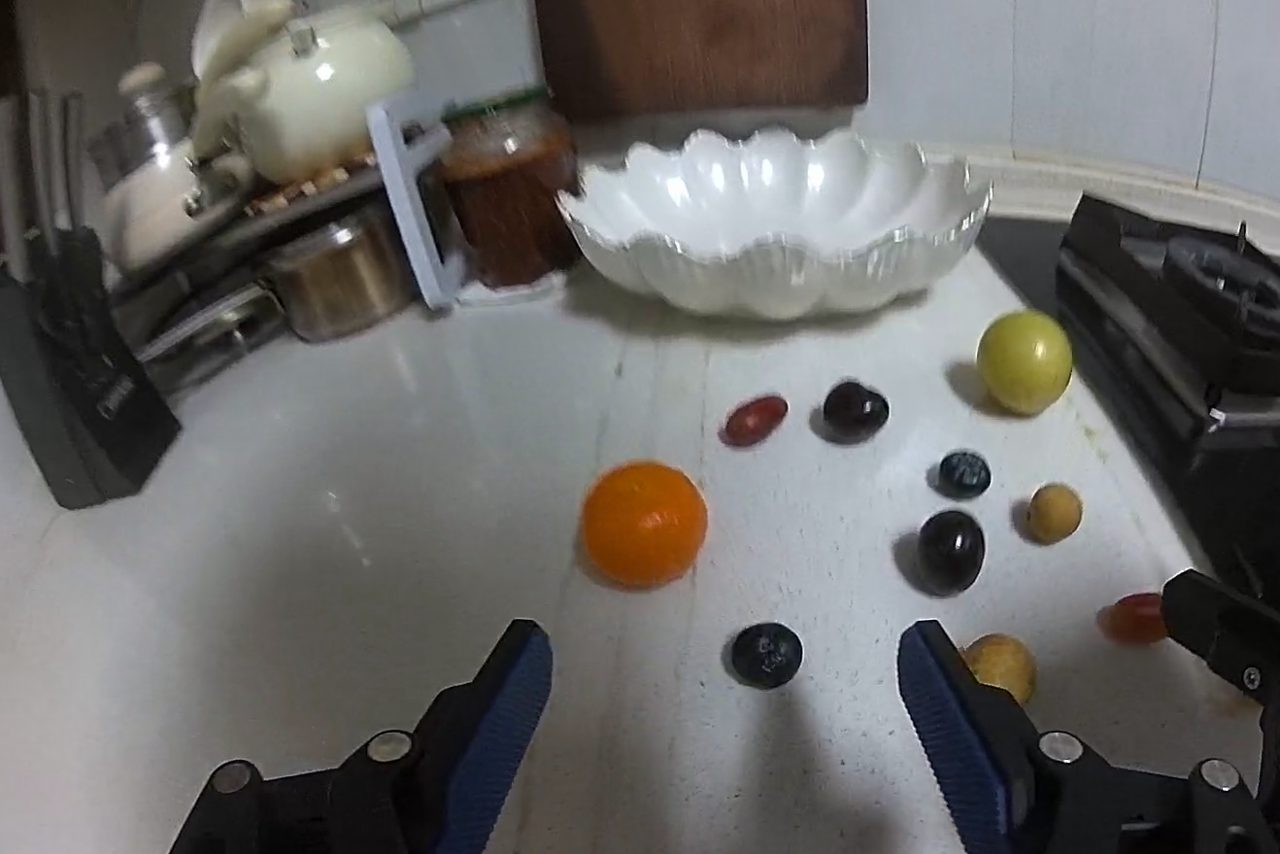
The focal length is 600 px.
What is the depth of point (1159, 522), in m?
0.210
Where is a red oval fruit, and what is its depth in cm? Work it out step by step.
Position in the image: (755, 420)
Edge pixels: (724, 442), (783, 399)
Span in pixels = √((783 - 724)² + (442 - 399)²) = 73 px
Physical span ≈ 3.4 cm
Depth = focal length × physical span / span in pixels = 600 × 3.4 / 73 = 27.9 cm
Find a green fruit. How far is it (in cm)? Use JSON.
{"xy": [1024, 354], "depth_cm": 24.2}
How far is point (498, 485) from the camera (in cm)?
26.7
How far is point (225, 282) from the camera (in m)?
0.371
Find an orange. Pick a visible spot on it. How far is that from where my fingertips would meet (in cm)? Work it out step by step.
Where the fingertips would meet: at (720, 626), depth ≈ 13.1 cm
Orange: at (646, 516), depth ≈ 20.0 cm
Ahead = object depth - fingertip depth = 20.0 - 13.1 = 6.9 cm
Right of the fingertips ≈ -2.5 cm
Down from the fingertips ≈ -2.0 cm
Total distance = √(ahead² + right² + down²) = √(6.9² + (-2.5)² + (-2.0)²) = 7.6 cm
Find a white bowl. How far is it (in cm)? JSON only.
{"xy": [765, 253], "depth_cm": 26.3}
